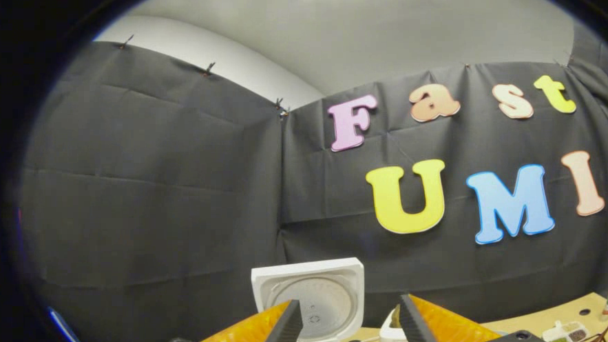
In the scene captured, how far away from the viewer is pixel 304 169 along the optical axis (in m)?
1.28

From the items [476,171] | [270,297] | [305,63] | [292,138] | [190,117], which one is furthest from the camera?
[305,63]

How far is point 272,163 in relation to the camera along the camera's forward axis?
4.557ft

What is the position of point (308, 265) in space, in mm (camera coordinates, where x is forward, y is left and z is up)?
(434, -5, -228)

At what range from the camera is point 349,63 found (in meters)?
2.70

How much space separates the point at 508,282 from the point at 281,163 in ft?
4.69

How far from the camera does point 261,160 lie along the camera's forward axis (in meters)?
1.32

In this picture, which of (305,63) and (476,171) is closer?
(476,171)

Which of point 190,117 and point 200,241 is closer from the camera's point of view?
point 200,241

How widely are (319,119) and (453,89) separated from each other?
819mm

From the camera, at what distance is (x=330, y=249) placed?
3.202 feet

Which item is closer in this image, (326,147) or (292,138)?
(326,147)

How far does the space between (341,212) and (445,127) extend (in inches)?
26.59

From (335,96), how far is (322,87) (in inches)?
86.46

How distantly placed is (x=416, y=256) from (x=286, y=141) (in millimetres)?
1136

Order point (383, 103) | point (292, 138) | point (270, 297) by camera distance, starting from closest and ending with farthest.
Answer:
point (270, 297) → point (383, 103) → point (292, 138)

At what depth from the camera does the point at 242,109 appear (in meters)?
1.31

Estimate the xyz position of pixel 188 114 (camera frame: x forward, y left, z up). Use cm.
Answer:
(95.8, 58.0, 33.2)

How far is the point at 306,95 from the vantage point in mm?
3248

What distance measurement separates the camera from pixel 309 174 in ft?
4.08

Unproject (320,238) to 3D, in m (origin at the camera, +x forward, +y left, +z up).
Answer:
(1.035, -0.076, -0.374)

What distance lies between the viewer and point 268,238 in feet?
3.75

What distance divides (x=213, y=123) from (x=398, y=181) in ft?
3.19
